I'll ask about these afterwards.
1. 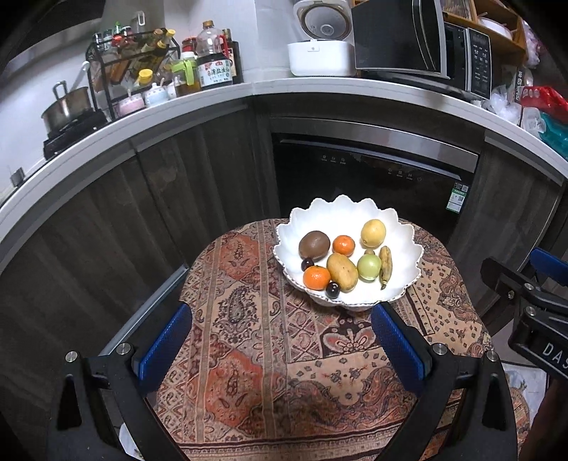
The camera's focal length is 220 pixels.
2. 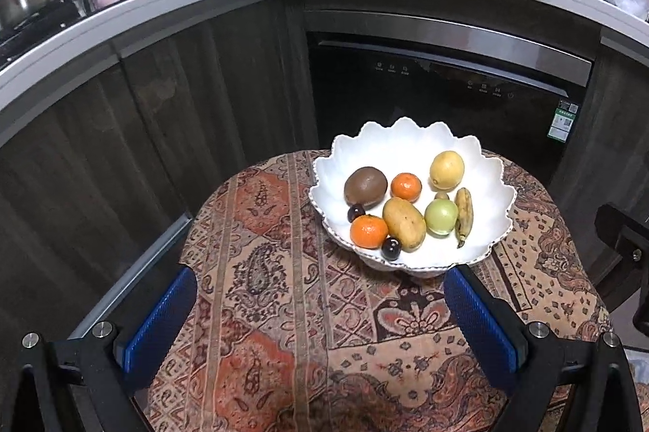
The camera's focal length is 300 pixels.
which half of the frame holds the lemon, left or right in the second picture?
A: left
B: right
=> B: right
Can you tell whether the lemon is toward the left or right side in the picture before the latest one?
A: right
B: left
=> A: right
